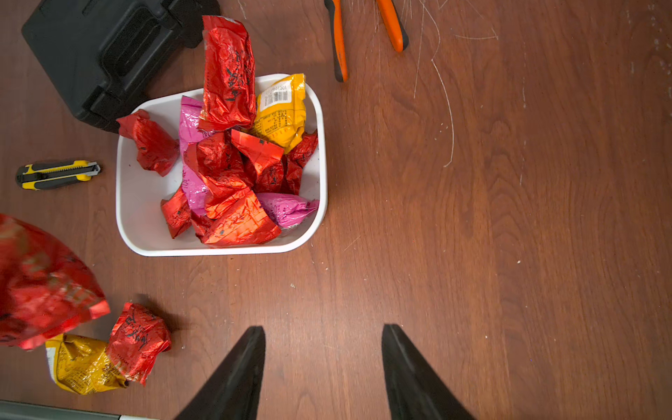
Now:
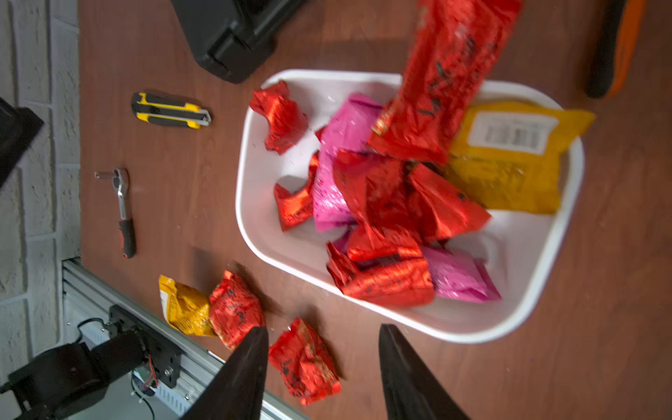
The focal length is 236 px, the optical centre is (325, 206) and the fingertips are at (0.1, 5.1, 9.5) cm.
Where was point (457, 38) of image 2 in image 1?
[231, 53]
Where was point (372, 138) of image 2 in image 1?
[201, 123]
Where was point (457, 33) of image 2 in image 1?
[230, 50]
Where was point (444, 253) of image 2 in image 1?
[275, 192]
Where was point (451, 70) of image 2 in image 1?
[236, 72]
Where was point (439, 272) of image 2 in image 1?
[273, 204]
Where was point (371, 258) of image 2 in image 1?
[222, 210]
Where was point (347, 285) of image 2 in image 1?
[206, 235]
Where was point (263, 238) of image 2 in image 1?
[150, 244]
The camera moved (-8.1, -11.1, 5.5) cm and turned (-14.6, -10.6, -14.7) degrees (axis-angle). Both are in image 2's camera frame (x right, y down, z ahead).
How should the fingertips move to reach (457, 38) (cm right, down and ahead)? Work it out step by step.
In image 1: (231, 53)
Lens distortion: small
With the camera's turn undone = (231, 53) rotated by (14.6, 10.6, 14.7) degrees = (319, -60)
Parallax in x = 319 − 457 = -138 px
Pixels from centre = 319 − 325 = -6 px
Depth = (focal length × move right − pixels from centre × move ahead) ÷ parallax = (236 × (-8.1) − (-6) × 5.5) ÷ (-138) = (-1911.6 − (-33)) ÷ (-138) = -1878.6 ÷ (-138) = 13.6 cm
Right of the camera ≈ 7.6 cm
Down from the camera ≈ -9.1 cm
From the fingertips = (right, down, depth) − fingertips = (7.6, -9.1, 13.6) − (0.1, 5.1, 9.5) = (7.5, -14.2, 4.1) cm
Would closing now pinch that exact spot? no
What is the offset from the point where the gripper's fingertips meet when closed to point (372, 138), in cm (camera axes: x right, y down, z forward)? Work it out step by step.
In image 1: (201, 123)
Lens distortion: small
With the camera's turn undone = (201, 123) rotated by (14.6, 10.6, 14.7) degrees = (272, 30)
Parallax in y = 30 − 138 = -108 px
Pixels from centre = 30 − 206 = -176 px
Depth = (focal length × move down − pixels from centre × move ahead) ÷ parallax = (236 × (-11.1) − (-176) × 5.5) ÷ (-108) = (-2619.6 − (-968)) ÷ (-108) = -1651.6 ÷ (-108) = 15.3 cm
Right of the camera ≈ 3.1 cm
Down from the camera ≈ -4.2 cm
From the fingertips = (right, down, depth) − fingertips = (3.1, -4.2, 15.3) − (0.1, 5.1, 9.5) = (3.0, -9.3, 5.8) cm
Would closing now pinch that exact spot? no
